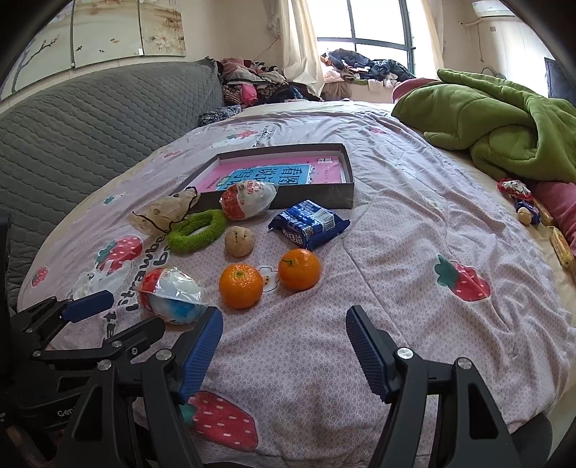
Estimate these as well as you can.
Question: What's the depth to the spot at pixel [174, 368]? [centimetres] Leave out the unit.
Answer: 6.8

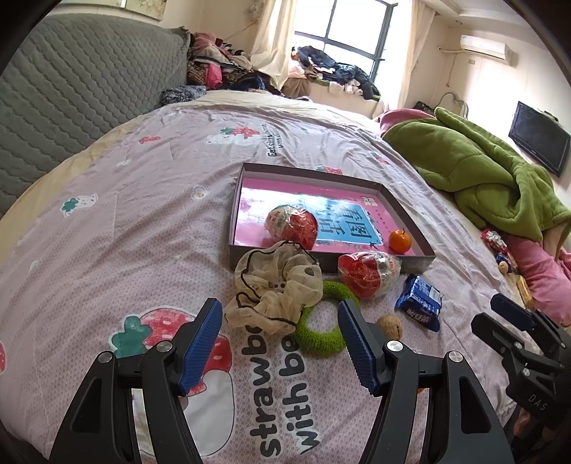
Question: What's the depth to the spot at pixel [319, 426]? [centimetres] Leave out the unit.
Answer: 13.6

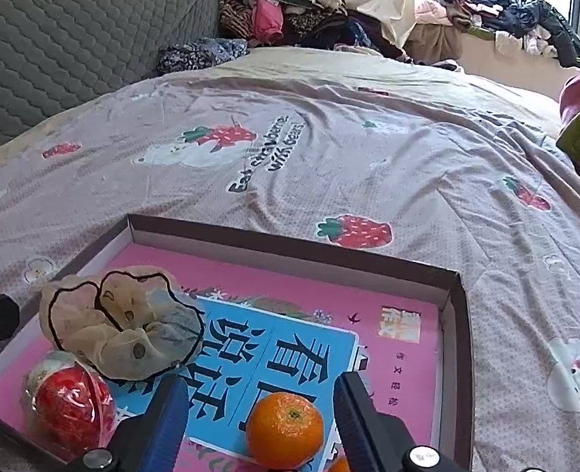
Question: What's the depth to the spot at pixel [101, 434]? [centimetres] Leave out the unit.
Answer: 16.2

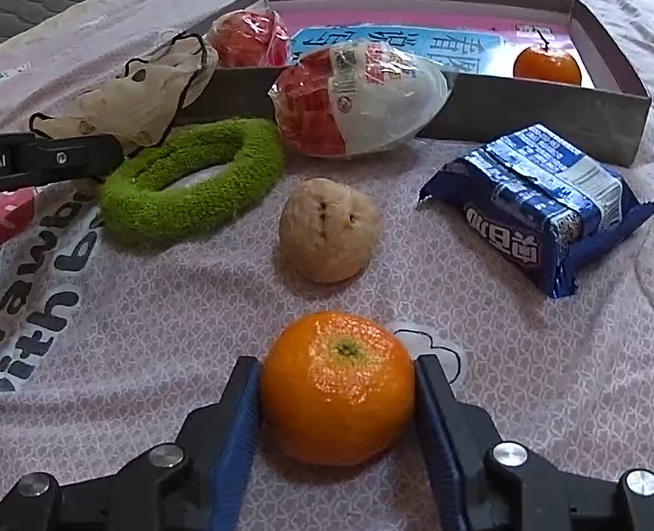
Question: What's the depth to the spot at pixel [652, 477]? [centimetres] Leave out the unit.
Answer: 6.0

